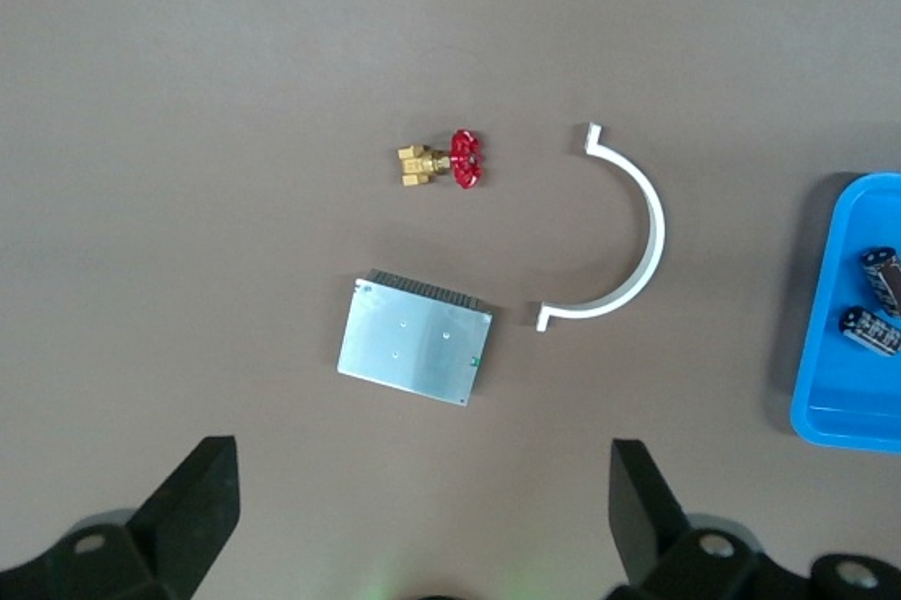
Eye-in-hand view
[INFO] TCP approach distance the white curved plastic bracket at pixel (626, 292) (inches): 16.4
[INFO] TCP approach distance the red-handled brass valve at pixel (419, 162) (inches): 16.3
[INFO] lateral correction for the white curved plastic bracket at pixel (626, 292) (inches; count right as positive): +6.3
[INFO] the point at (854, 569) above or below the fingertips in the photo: below
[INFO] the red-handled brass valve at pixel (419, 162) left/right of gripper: left
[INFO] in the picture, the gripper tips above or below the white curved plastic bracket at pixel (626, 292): below
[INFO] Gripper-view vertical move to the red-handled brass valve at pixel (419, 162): up
